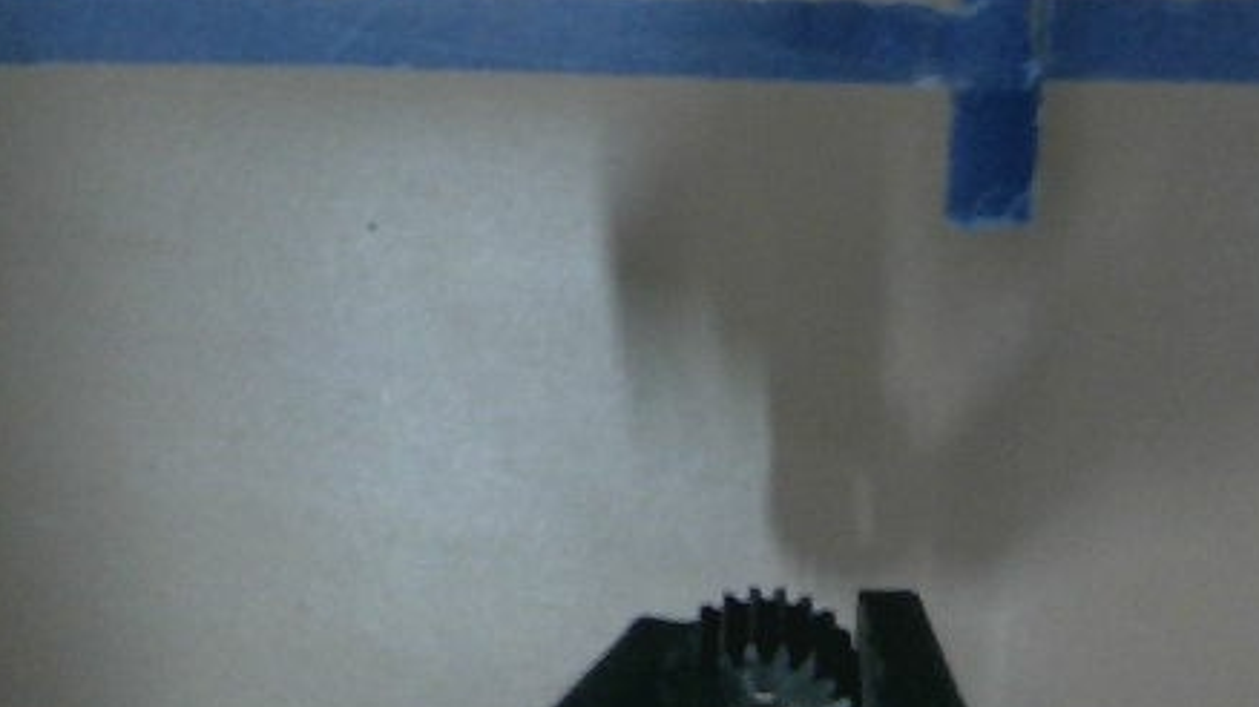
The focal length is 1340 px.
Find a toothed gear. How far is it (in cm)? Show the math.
Position in the image: (780, 653)
Edges: (716, 696), (854, 690)
Span in pixels = √((854 − 716)² + (696 − 690)²) = 138 px
Physical span ≈ 1.4 cm
Depth = focal length × physical span / span in pixels = 1340 × 1.4 / 138 = 13.6 cm
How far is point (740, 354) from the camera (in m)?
0.168
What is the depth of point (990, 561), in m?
0.171
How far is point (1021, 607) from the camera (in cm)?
17.2
